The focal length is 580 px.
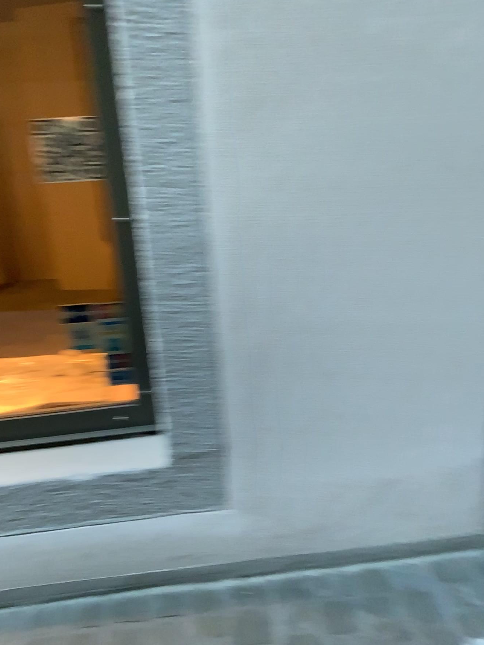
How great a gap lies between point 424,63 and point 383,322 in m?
0.60

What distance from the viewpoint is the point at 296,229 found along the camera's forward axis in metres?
1.35

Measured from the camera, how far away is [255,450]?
152cm

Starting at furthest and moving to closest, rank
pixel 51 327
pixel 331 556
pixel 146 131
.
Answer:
pixel 51 327 → pixel 331 556 → pixel 146 131

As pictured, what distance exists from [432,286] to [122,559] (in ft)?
3.55

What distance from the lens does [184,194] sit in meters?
1.30

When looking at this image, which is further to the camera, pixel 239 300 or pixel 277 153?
pixel 239 300

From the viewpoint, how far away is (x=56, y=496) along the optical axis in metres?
1.50

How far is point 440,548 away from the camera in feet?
5.51

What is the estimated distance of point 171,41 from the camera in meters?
1.21

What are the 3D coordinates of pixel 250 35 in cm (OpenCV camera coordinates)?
(2, -60, 122)

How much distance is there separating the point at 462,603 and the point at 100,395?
111 centimetres

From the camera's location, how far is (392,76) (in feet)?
4.19

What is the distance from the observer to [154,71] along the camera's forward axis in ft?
4.01

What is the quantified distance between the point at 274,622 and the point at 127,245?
1026 mm

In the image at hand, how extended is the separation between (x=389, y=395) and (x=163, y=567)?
0.77 metres

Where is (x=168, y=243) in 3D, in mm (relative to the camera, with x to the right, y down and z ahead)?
(-170, -183, 1335)

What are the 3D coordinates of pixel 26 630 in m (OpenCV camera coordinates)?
(-0.55, 0.79, 1.49)

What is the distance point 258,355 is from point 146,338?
285 mm

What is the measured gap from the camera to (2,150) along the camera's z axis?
13.3 ft

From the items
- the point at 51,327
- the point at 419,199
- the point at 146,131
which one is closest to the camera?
the point at 146,131

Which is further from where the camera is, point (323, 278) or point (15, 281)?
point (15, 281)

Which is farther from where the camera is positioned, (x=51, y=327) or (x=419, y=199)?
(x=51, y=327)
